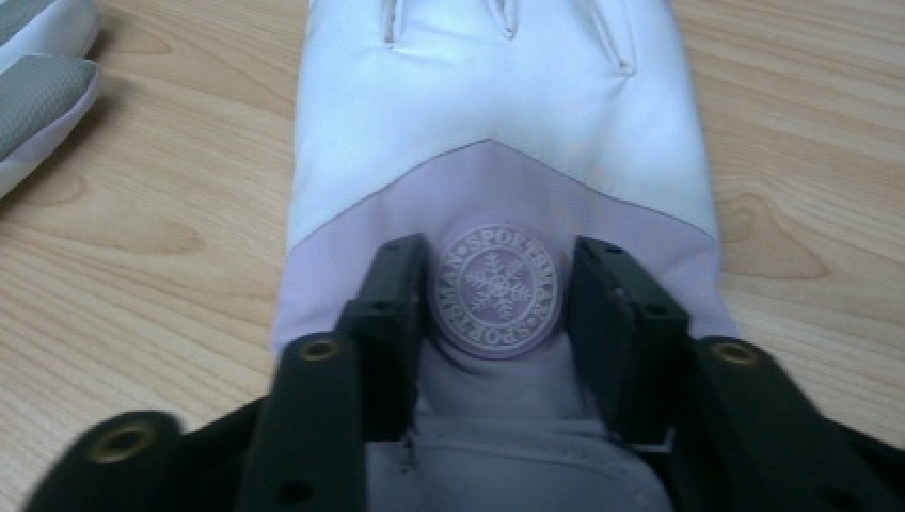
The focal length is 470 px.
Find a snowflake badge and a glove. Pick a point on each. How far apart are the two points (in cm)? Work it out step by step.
Snowflake badge: pixel (494, 301), depth: about 9.4 cm
Glove: pixel (498, 126), depth: about 10.2 cm
Offset across the image: about 3.8 cm
Depth offset = 10.2 - 9.4 = 0.8 cm
Total distance = sqrt(offset across the image^2 + depth offset^2) = sqrt(3.8^2 + 0.8^2) = 3.9 cm
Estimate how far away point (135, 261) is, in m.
0.140
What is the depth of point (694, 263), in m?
0.100
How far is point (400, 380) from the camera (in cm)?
7.3
